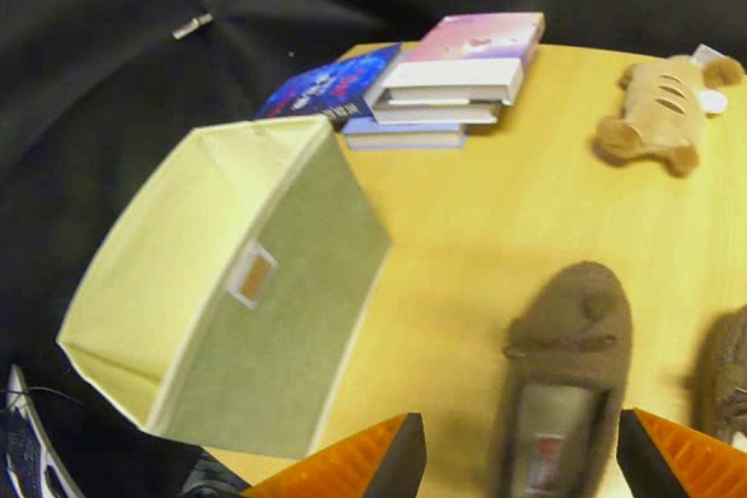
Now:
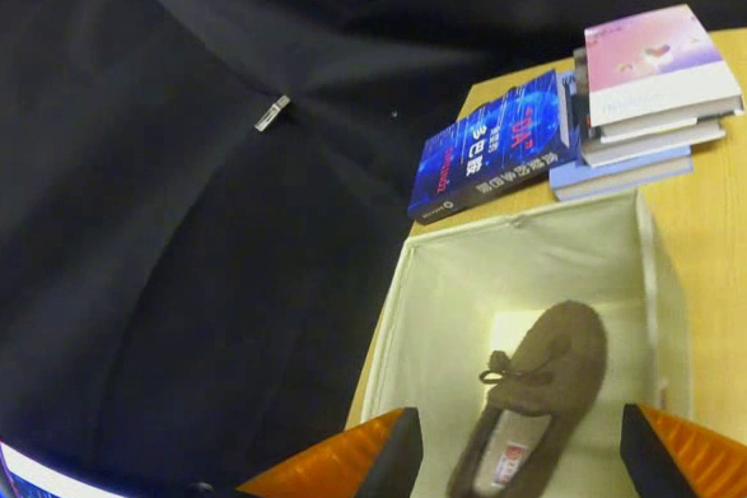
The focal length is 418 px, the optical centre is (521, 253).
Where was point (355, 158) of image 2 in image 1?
[240, 85]
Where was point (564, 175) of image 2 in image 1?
[357, 125]
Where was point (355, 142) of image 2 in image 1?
[246, 71]
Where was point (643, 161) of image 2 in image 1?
[418, 128]
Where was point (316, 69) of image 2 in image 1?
out of view
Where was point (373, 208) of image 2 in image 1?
hidden
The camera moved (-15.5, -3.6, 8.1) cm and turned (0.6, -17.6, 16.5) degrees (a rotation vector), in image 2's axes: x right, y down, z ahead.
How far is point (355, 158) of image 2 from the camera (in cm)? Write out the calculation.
Same point in image 1: (240, 85)
Lens distortion: too large to triangulate
Estimated depth ≈ 98.8 cm
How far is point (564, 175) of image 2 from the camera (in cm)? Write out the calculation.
Same point in image 1: (357, 125)
Lens distortion: too large to triangulate
Estimated depth ≈ 47.4 cm
